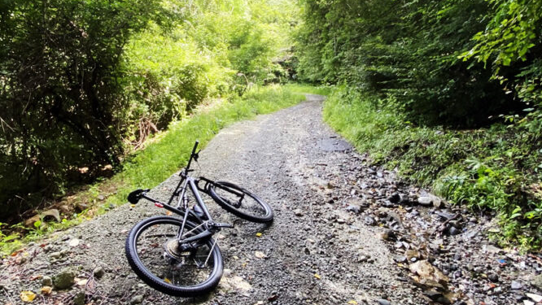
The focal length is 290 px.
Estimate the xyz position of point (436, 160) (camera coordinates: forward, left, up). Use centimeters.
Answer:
(563, -290, -11)

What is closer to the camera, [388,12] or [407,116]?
[407,116]

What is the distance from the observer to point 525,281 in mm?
3460

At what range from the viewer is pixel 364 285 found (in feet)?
11.2

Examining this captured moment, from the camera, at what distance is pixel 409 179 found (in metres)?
5.80

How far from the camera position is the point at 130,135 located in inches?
352

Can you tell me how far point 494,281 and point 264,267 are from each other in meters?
2.48

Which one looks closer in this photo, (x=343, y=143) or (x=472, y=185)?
(x=472, y=185)

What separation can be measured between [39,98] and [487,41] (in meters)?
7.88

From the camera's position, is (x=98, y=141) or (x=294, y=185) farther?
(x=98, y=141)

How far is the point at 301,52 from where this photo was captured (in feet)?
75.6

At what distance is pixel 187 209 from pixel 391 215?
10.7ft

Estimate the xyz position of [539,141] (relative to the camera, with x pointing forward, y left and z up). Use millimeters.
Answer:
(4783, -3886, 188)

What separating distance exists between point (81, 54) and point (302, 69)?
23.4 metres

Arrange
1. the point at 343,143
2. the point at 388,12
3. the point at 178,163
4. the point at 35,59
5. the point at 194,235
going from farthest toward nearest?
the point at 388,12
the point at 343,143
the point at 178,163
the point at 35,59
the point at 194,235

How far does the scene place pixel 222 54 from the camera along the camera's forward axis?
18069 mm

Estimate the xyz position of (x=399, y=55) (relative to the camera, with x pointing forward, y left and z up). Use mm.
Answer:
(8501, -3503, 2751)

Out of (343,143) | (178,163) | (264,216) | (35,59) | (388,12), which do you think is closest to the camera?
(264,216)

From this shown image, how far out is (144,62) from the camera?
8.79 m

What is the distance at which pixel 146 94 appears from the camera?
9940mm

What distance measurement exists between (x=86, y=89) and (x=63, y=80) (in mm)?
570

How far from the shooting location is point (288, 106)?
16368 mm

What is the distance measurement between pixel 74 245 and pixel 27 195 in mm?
3778
